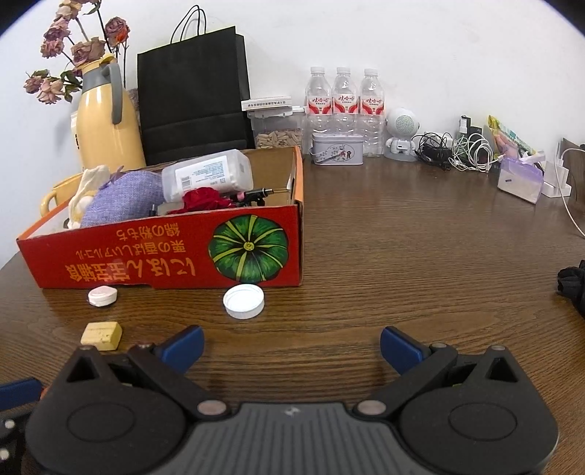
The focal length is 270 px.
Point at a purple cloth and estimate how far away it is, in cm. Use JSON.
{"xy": [128, 197], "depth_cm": 22.9}
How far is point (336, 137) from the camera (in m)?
0.51
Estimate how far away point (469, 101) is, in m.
0.53
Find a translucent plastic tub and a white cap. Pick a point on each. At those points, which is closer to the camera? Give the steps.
Translucent plastic tub: pixel (226, 172), depth ≈ 23.7 cm
White cap: pixel (242, 300), depth ≈ 19.1 cm
Comparison: 19.1 < 23.7
Closer: white cap
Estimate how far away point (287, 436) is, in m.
0.05
